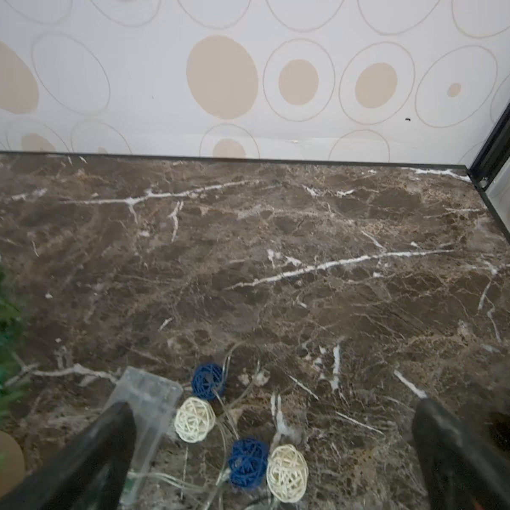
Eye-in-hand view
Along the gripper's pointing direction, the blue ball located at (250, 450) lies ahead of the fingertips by 6.2 centimeters.
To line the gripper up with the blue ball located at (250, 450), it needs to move 1.7 centimeters to the left.
